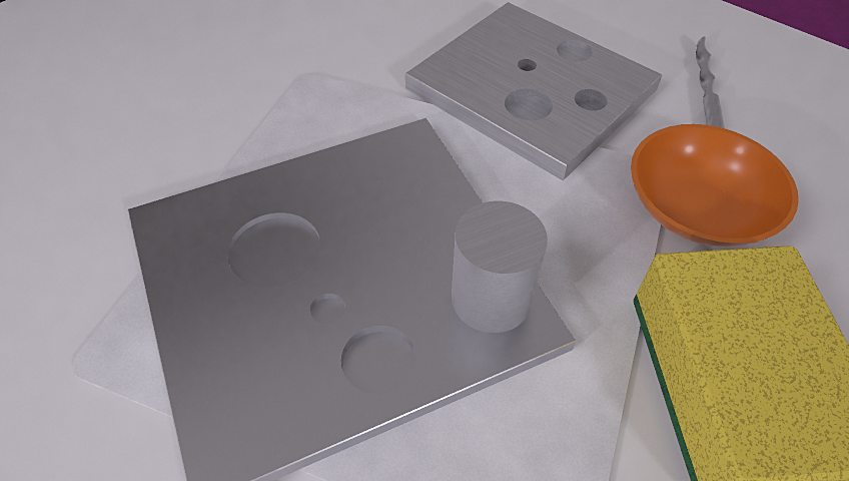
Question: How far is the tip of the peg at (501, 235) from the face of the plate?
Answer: around 5.0 cm

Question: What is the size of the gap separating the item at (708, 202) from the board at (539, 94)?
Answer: around 2.9 cm

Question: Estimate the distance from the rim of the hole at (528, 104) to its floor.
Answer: around 1.0 cm

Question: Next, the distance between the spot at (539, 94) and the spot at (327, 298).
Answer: around 19.6 cm

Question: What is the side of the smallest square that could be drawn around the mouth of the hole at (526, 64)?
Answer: around 1.3 cm

